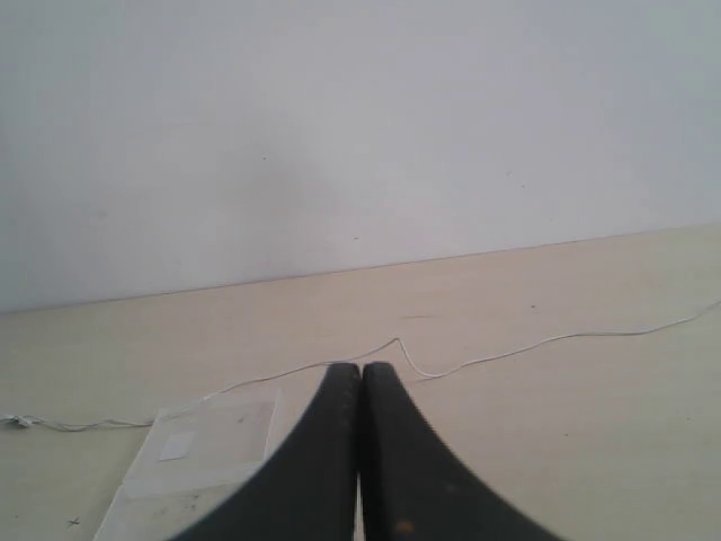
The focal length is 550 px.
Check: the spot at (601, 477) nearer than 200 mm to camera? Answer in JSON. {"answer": false}
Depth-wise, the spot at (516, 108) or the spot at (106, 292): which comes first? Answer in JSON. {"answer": "spot at (516, 108)"}
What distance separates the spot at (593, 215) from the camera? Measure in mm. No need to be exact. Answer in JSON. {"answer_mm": 674}
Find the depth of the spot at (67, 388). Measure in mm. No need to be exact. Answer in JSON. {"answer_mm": 591}
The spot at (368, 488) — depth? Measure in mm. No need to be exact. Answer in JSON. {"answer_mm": 97}
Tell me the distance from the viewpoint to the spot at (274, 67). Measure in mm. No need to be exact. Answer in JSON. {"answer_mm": 635}
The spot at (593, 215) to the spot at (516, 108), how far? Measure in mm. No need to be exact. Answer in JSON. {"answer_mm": 165}
